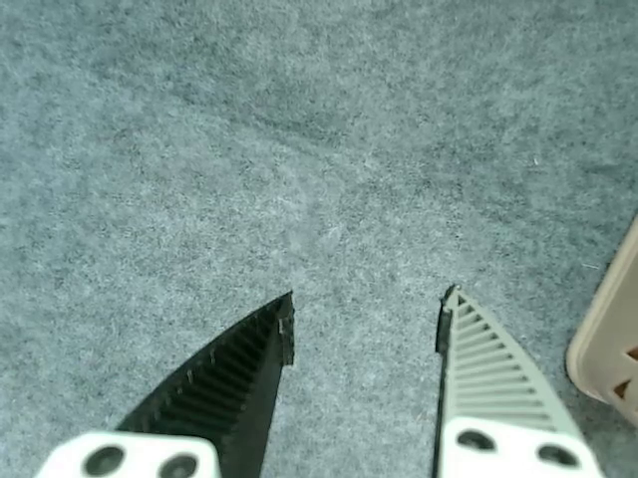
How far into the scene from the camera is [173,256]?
0.647 feet

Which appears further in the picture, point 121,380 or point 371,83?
point 121,380

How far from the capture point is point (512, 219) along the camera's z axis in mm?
188

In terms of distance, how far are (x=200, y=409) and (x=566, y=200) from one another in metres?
0.168

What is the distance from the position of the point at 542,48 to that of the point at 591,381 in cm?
13.7

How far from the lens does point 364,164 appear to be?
0.616 ft

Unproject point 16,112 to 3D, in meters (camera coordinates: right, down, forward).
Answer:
(-0.128, -0.054, 0.191)

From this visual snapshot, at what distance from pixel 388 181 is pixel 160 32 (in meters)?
0.111

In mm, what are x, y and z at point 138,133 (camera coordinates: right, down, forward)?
(-76, -44, 190)

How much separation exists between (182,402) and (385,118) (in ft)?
0.455

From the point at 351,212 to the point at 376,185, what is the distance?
15mm

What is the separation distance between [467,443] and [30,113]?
0.206 metres

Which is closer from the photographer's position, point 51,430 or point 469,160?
point 469,160

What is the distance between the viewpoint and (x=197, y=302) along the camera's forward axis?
20.0cm

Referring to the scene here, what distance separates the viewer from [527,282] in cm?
19.2

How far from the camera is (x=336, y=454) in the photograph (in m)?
0.204

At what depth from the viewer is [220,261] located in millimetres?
197

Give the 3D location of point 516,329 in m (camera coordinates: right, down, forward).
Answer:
(0.086, 0.039, 0.195)

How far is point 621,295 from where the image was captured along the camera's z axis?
7.36 inches

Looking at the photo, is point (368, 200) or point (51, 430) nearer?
point (368, 200)

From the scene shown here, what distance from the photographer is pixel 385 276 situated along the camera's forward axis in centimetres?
19.4
